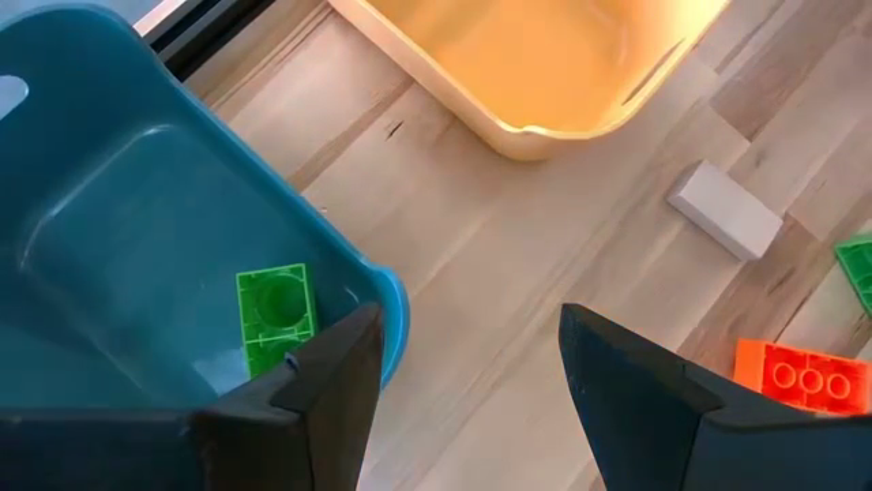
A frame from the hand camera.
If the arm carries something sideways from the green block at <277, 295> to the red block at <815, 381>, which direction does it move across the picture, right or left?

right

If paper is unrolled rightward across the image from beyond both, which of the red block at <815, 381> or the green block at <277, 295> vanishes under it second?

the red block

